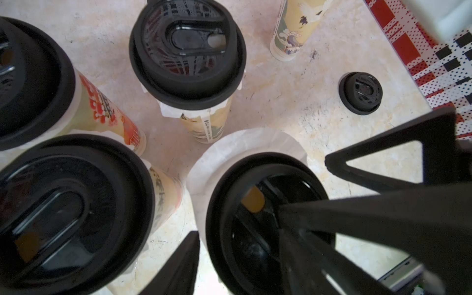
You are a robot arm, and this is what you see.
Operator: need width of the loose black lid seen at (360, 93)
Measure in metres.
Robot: 0.086m
